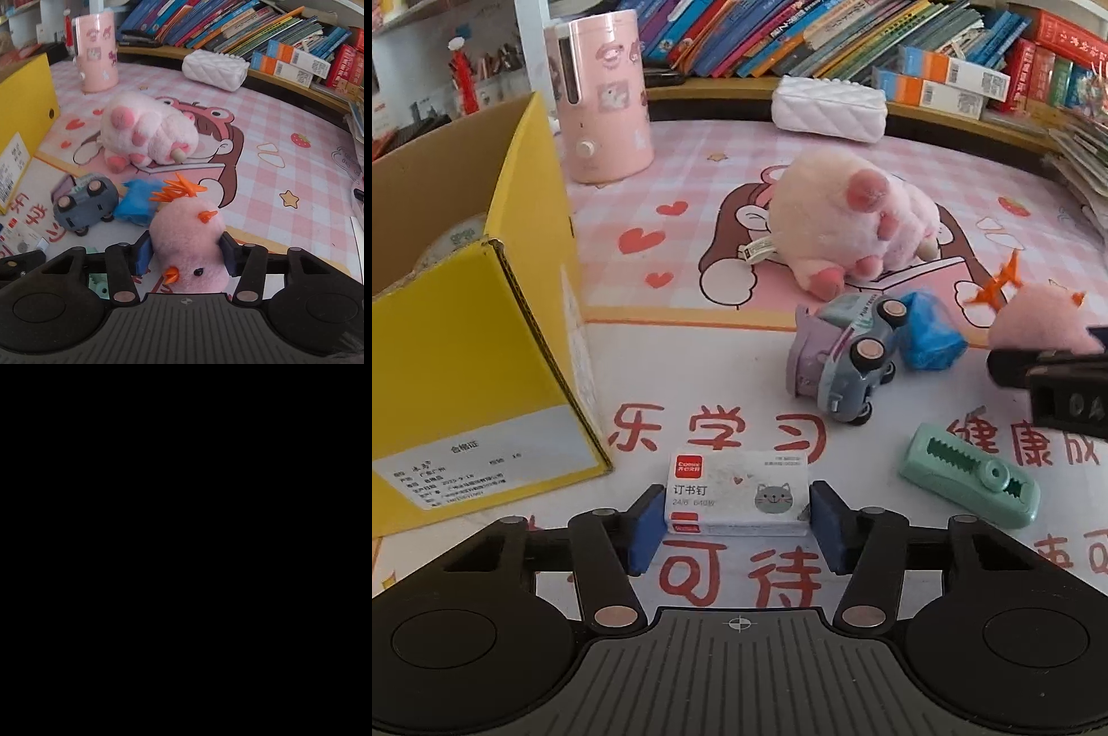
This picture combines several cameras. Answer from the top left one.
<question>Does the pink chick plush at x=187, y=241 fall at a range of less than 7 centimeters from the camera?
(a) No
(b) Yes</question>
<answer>(a)</answer>
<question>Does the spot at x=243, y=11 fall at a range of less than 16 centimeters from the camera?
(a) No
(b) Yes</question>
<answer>(a)</answer>
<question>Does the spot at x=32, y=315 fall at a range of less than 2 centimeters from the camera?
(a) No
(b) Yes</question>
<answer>(a)</answer>
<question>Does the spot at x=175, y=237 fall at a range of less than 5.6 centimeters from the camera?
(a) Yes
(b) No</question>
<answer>(b)</answer>
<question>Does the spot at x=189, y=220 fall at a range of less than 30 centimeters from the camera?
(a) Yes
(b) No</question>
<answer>(a)</answer>
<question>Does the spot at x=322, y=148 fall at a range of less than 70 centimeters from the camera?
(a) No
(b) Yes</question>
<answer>(b)</answer>
